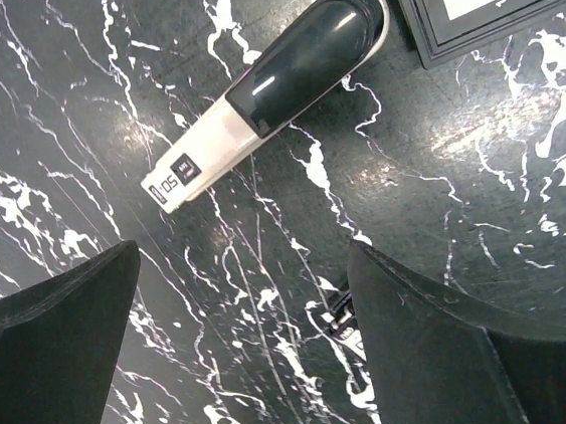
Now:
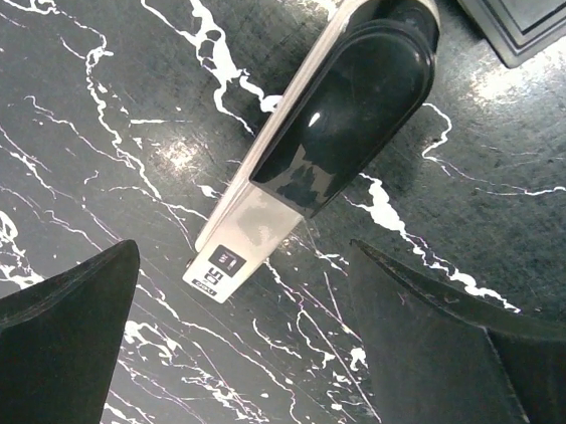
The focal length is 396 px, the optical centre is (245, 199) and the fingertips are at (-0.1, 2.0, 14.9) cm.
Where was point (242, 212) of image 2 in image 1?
[211, 127]
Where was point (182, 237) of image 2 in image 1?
[145, 157]
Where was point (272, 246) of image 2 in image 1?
[225, 166]
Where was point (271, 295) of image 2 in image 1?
[208, 227]
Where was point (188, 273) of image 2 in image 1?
[147, 179]
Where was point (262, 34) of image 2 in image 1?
out of view
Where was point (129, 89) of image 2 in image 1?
[138, 14]
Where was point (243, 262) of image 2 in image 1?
[199, 172]
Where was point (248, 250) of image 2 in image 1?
[206, 163]
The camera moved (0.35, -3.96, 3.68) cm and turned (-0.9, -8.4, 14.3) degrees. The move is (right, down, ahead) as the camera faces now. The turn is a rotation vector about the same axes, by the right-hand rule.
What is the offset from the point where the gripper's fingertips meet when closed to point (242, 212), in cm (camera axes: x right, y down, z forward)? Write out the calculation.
In image 1: (211, 127)
Lens distortion: small
Corrected for the turn = (211, 127) rotated by (0.9, 8.4, -14.3) degrees = (251, 124)
Parallax in y = 124 - 212 = -88 px
Pixels from centre = 124 - 199 = -75 px
Depth = (focal length * move down - pixels from centre * move ahead) / parallax = (396 * (-3.96) - (-75) * 3.68) / (-88) = (-1568.16 - (-276)) / (-88) = -1292.16 / (-88) = 14.7 cm
Right of the camera = (x - centre x) * depth / focal length = (242 - 245) * 14.7 / 396 = -0.1 cm
Down from the camera = (y - centre y) * depth / focal length = (212 - 199) * 14.7 / 396 = 0.5 cm
From the fingertips = (right, down, depth) - fingertips = (-0.1, 0.5, 14.7) - (-0.1, 2.0, 14.9) = (0.0, -1.5, -0.2) cm
If I closed now, would that point be between the fingertips? maybe
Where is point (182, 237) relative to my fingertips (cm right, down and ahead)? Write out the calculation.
In image 1: (145, 157)
Lens distortion: small
Corrected for the turn = (145, 157) rotated by (0.9, 8.4, -14.3) degrees = (197, 170)
Parallax in y = 170 - 237 = -67 px
Pixels from centre = 170 - 199 = -29 px
Depth = (focal length * move down - pixels from centre * move ahead) / parallax = (396 * (-3.96) - (-29) * 3.68) / (-67) = (-1568.16 - (-106.72)) / (-67) = -1461.44 / (-67) = 21.8 cm
Right of the camera = (x - centre x) * depth / focal length = (182 - 245) * 21.8 / 396 = -3.5 cm
Down from the camera = (y - centre y) * depth / focal length = (237 - 199) * 21.8 / 396 = 2.1 cm
From the fingertips = (right, down, depth) - fingertips = (-3.5, 2.1, 21.8) - (-0.1, 2.0, 14.9) = (-3.4, 0.1, 6.9) cm
If I closed now, would that point be between the fingertips? no
